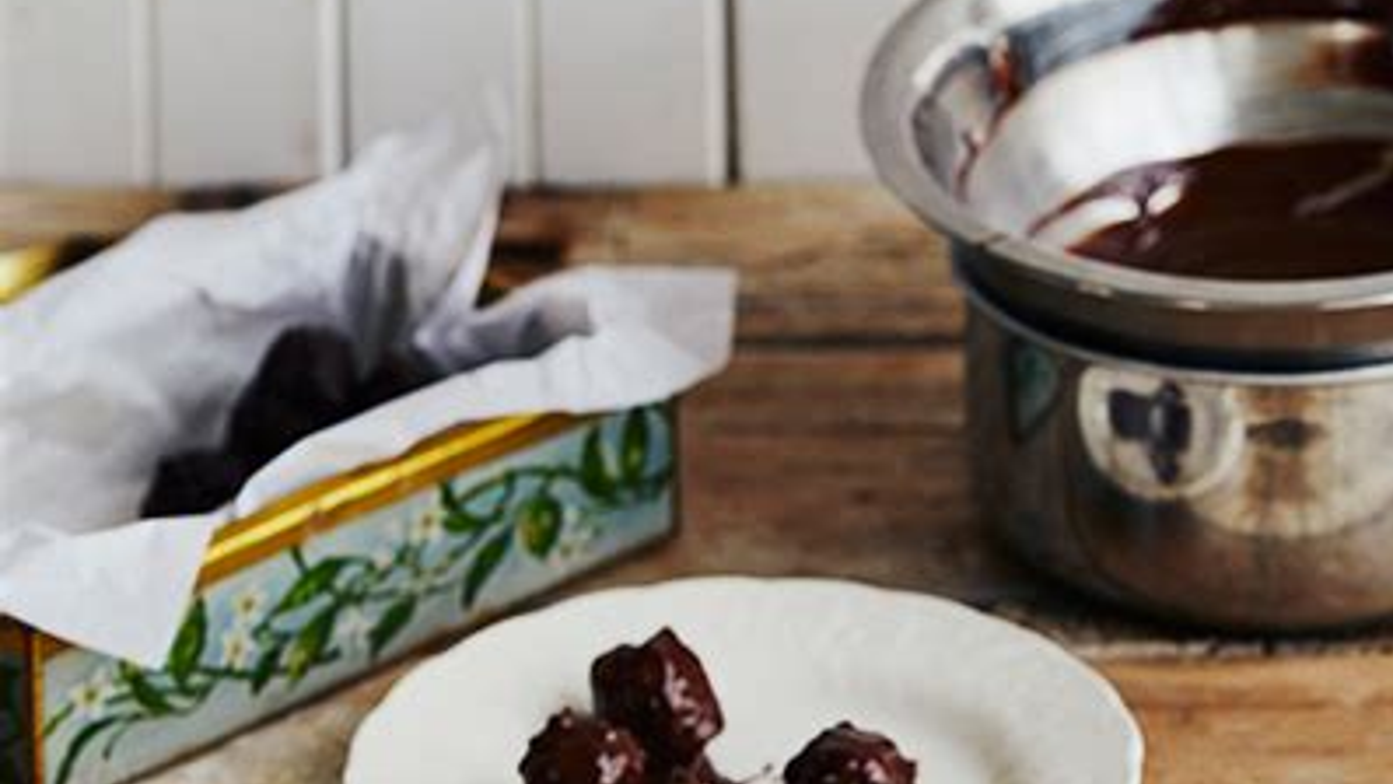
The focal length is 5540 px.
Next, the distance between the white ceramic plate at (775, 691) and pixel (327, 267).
About 0.22 m
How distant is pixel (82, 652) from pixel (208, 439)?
About 0.17 m
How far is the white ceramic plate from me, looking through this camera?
About 1.44 m
